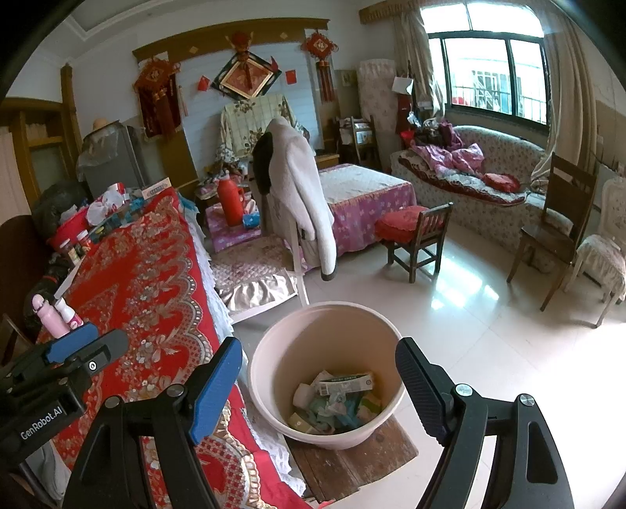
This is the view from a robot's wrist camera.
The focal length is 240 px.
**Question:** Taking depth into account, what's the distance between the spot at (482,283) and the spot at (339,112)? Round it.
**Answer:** About 10ft

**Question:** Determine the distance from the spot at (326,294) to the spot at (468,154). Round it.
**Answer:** About 6ft

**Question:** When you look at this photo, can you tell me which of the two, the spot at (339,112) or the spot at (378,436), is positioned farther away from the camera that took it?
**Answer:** The spot at (339,112)

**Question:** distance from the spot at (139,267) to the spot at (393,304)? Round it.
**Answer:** About 4ft

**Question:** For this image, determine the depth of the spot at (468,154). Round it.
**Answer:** About 6ft

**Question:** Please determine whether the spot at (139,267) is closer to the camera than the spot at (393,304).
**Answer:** Yes

